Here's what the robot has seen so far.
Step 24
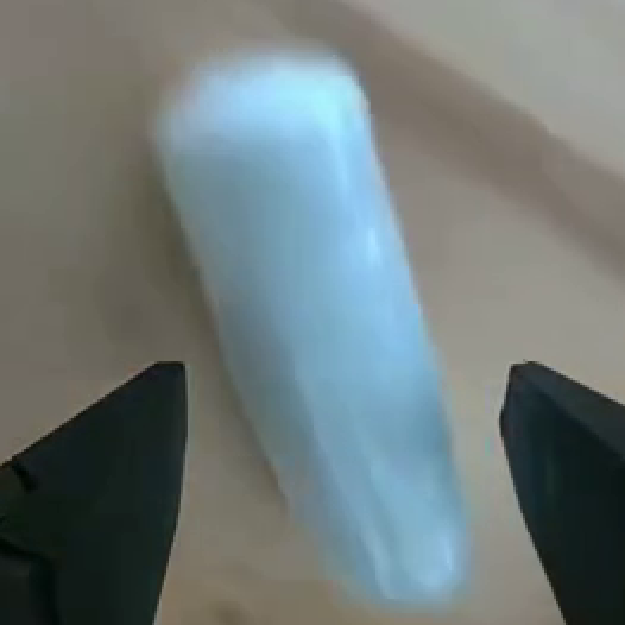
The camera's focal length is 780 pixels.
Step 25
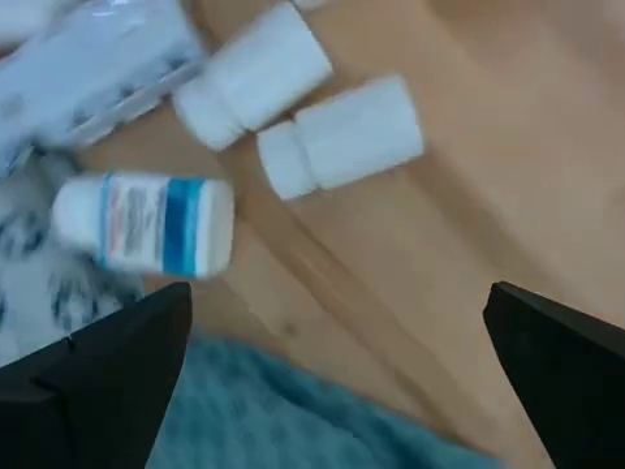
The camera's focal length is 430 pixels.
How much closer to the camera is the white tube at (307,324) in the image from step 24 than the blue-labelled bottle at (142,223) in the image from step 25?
9.3 cm
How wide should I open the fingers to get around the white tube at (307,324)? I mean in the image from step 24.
Approximately 3.1 cm
